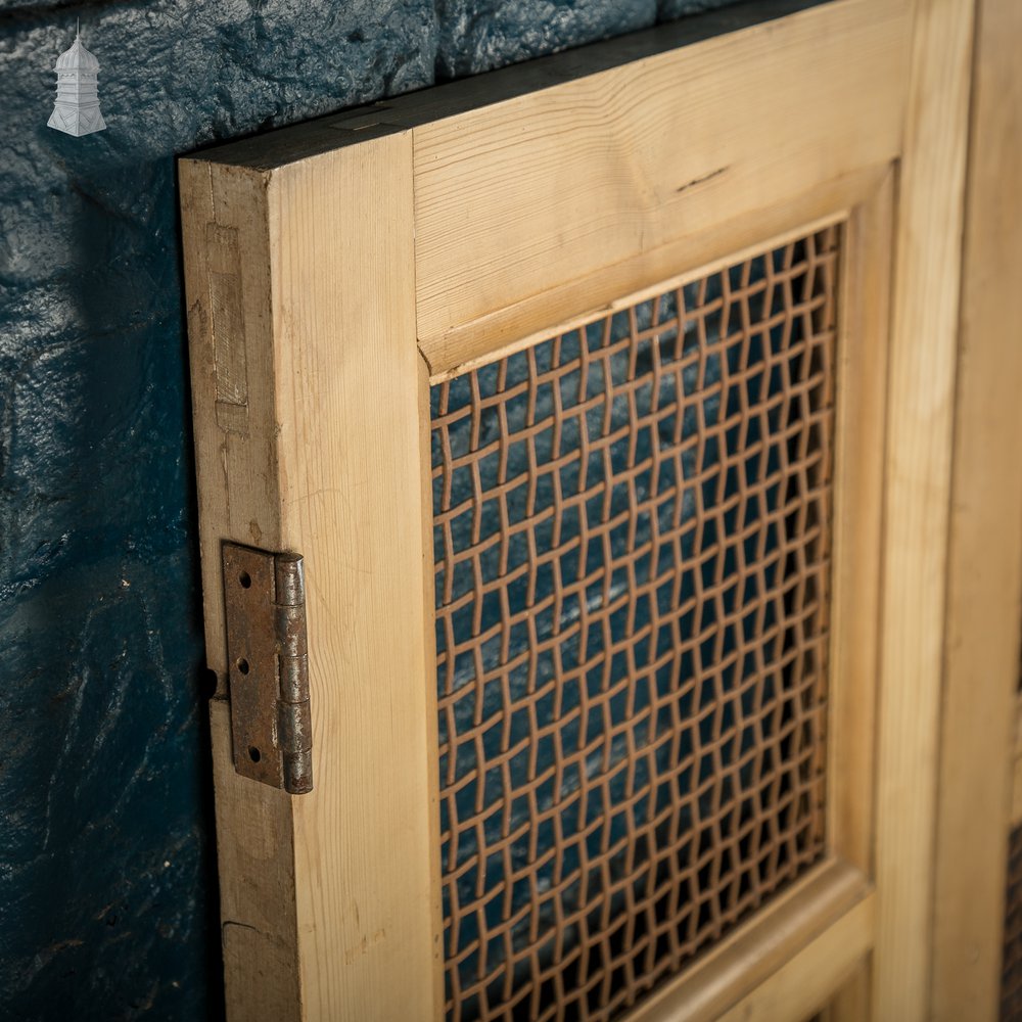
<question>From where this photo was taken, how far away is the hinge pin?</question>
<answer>78.5 cm</answer>
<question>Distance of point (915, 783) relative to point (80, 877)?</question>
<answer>44.6 cm</answer>
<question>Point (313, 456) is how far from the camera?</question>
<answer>76.6 cm</answer>
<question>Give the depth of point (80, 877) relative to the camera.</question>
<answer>80.5 cm</answer>
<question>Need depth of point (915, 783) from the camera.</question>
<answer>111.2 cm</answer>
